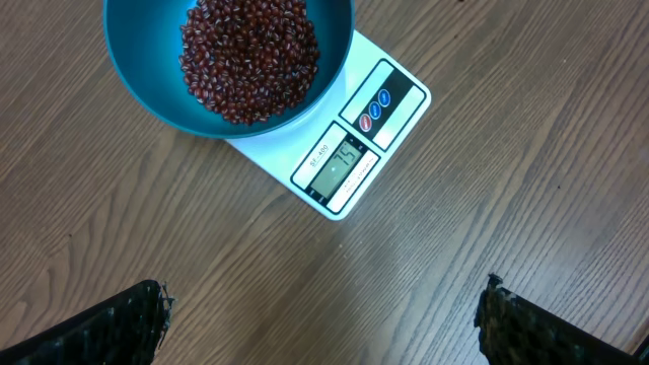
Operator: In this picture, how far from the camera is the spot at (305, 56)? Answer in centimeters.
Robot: Around 27.8 cm.
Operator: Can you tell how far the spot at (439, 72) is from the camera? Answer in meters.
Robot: The spot at (439, 72) sits about 0.322 m away.
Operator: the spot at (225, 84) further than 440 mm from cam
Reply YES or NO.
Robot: NO.
